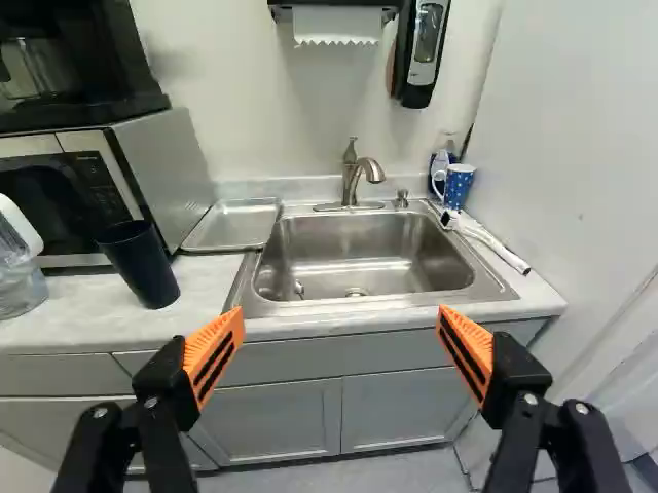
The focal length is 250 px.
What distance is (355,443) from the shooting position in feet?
2.861

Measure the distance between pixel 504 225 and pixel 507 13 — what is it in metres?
0.574

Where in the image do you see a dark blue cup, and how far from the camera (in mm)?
[140, 267], 452 mm

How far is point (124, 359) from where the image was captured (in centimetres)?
48.5

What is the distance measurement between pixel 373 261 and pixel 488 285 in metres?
0.437

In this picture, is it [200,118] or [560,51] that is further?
[200,118]

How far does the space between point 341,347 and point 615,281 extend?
0.520 metres

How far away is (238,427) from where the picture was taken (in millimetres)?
691

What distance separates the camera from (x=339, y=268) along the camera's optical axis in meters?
0.933

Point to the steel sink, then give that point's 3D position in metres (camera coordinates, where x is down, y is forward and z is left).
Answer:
(360, 252), at (-0.019, 0.938, -0.080)

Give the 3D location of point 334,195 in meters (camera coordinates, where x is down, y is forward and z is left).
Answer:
(-0.240, 0.955, 0.019)

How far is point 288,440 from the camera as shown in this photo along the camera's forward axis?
795 millimetres

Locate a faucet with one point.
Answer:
[357, 175]

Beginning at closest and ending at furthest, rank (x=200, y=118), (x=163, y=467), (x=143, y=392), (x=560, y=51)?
(x=163, y=467), (x=143, y=392), (x=560, y=51), (x=200, y=118)

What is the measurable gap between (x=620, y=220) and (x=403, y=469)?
106.3 centimetres

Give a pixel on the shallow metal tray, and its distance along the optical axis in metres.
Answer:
(234,225), 0.792 metres

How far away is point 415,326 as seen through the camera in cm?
50.7

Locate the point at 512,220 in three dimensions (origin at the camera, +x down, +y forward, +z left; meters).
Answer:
(-0.102, 0.674, -0.479)

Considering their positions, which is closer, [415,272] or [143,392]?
[143,392]

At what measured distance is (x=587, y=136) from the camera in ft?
1.507

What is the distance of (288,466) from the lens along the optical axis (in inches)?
37.21
